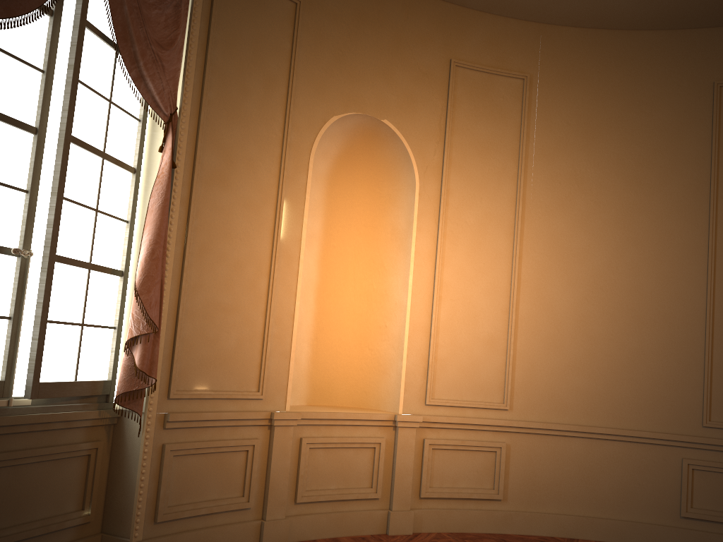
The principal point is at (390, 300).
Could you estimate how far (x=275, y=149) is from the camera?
4.29 meters

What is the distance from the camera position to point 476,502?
16.2 feet

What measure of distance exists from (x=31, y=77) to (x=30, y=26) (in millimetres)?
250

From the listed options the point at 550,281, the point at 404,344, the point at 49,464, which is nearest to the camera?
the point at 49,464

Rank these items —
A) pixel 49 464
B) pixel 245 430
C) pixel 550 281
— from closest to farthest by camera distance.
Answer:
1. pixel 49 464
2. pixel 245 430
3. pixel 550 281

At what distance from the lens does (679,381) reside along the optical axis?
500 centimetres

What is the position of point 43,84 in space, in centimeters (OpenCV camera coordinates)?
(-175, -109, 316)

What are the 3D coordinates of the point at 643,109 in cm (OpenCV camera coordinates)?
(214, -161, 528)

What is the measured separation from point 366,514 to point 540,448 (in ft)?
4.95

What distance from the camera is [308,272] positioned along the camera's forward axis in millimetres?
4919

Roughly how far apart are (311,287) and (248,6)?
2.04m

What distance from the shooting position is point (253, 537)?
410cm

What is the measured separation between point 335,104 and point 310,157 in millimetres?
484

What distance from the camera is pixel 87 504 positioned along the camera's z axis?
3.51 meters

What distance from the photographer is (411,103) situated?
498 centimetres

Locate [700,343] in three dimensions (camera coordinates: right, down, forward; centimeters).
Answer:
(247, 35, 499)

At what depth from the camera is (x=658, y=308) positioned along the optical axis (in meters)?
5.10

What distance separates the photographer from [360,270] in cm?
514

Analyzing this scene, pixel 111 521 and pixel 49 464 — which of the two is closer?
pixel 49 464

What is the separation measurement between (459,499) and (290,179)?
276cm

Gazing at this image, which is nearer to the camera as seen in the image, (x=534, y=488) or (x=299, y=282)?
(x=299, y=282)

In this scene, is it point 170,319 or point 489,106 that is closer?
point 170,319

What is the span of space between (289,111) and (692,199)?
3.30m
